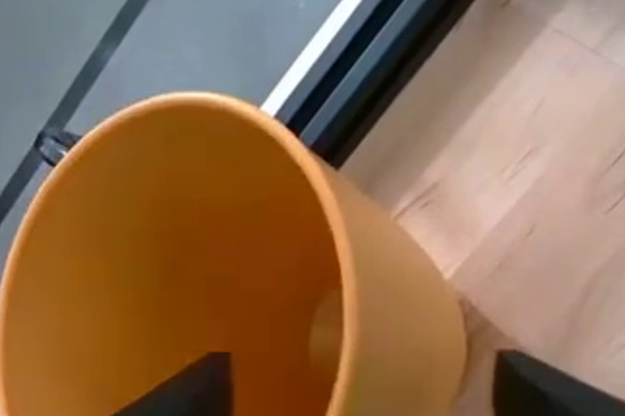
The straight-line distance between the gripper tips and the orange cup at (223, 287) is 6.2 centimeters.
